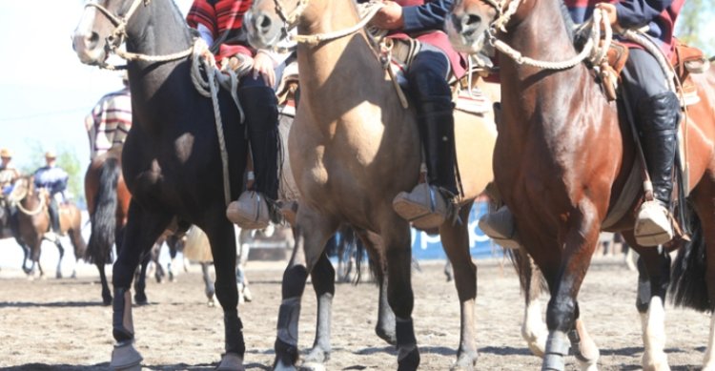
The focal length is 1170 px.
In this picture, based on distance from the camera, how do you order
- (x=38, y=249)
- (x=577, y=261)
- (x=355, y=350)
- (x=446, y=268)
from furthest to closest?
(x=38, y=249) → (x=446, y=268) → (x=355, y=350) → (x=577, y=261)

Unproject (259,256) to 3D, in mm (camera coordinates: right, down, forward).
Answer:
(-3062, 2210, 36688)

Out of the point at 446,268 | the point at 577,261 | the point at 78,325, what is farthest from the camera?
the point at 446,268

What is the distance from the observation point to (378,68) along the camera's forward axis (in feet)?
24.2

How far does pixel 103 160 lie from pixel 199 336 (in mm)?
4771

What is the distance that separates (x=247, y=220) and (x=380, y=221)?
107 centimetres

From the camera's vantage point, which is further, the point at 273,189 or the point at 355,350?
the point at 355,350

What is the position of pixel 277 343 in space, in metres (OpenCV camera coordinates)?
(-0.47, 0.94, 6.98)

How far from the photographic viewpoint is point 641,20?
7.07 metres

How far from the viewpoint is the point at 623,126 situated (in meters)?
6.83

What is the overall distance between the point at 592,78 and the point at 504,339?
15.4 ft

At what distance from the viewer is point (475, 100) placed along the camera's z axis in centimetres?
862

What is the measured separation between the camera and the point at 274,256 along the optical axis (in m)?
36.7

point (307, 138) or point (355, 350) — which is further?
point (355, 350)

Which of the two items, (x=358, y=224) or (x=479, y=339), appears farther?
(x=479, y=339)

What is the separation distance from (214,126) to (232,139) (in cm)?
15

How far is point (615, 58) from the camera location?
6.98m

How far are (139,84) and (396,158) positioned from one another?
1.92m

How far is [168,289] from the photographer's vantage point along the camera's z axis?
19641 millimetres

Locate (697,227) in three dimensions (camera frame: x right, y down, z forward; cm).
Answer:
(254, 31, 873)

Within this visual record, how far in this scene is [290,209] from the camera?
8.23m

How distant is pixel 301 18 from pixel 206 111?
4.30 feet

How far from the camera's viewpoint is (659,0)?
7.11m
